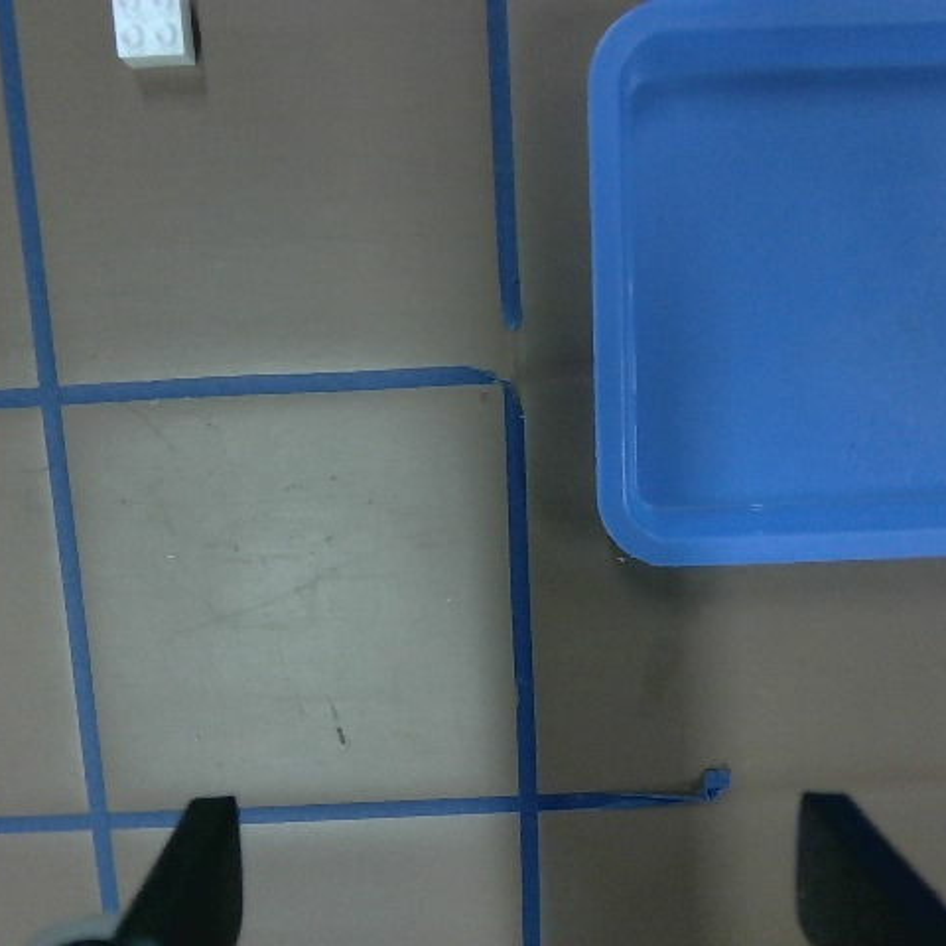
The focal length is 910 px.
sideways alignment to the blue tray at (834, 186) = right by 18 cm
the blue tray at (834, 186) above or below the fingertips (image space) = above
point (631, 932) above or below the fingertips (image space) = below
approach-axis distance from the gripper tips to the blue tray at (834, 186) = 32 cm
